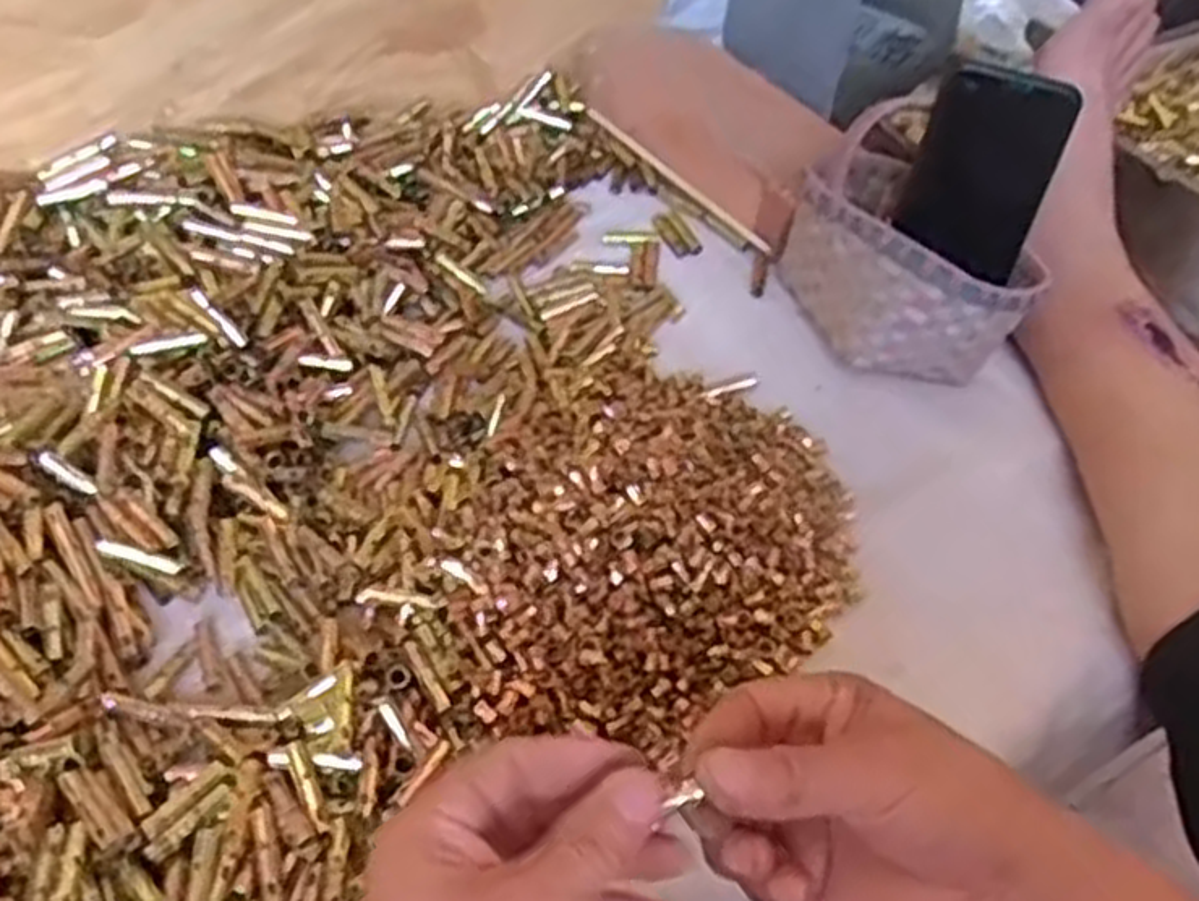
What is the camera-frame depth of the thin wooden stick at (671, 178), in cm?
80.2
